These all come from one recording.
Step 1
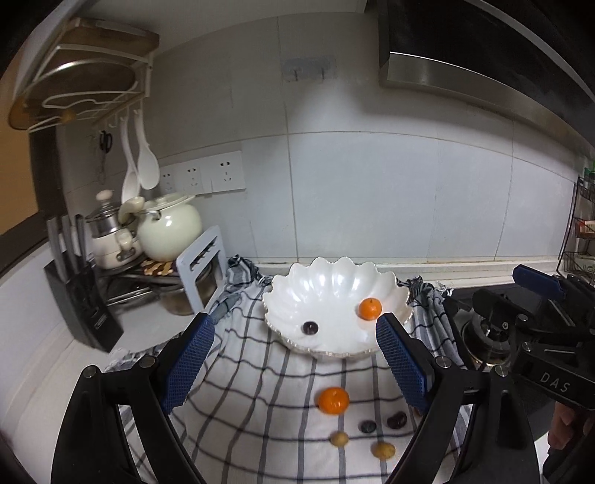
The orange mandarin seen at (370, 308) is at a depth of 0.420 m.
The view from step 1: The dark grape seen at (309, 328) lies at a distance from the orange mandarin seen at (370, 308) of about 0.125 m.
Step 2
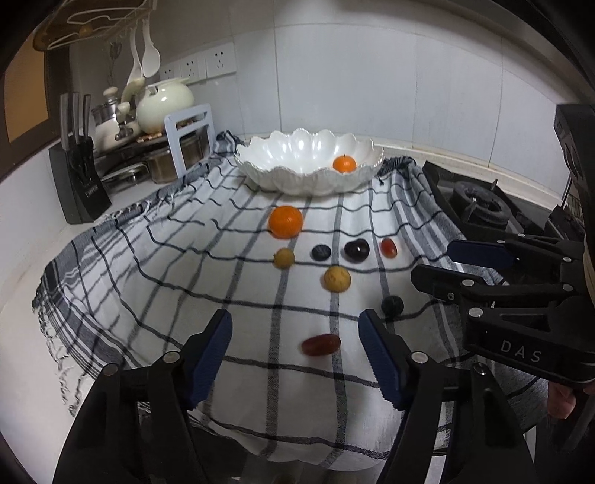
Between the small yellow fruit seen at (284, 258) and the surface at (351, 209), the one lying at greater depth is the surface at (351, 209).
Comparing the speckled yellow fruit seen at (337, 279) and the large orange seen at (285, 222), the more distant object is the large orange.
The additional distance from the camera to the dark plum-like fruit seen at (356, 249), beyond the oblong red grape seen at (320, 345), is 0.075 m.
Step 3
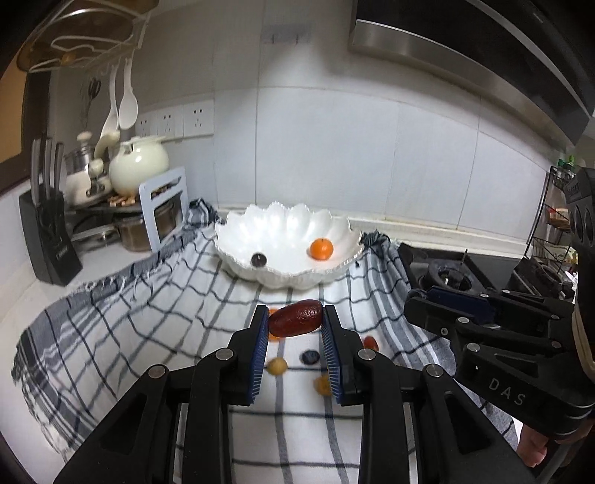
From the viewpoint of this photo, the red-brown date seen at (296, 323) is 0.115 m away.
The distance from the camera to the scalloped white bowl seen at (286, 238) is 0.521 m.
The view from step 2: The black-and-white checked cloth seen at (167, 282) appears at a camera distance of 0.244 m.
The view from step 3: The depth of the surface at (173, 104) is 0.434 m.
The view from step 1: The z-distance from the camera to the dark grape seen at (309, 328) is 0.405 m.
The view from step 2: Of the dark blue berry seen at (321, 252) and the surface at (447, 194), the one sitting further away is the surface at (447, 194).
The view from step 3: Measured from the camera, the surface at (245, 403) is 0.061 m away.
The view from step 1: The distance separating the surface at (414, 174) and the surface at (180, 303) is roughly 0.598 m.
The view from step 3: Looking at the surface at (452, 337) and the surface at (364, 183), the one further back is the surface at (364, 183).
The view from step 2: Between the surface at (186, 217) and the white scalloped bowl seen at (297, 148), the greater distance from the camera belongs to the white scalloped bowl seen at (297, 148).
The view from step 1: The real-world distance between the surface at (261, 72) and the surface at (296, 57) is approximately 0.081 m.
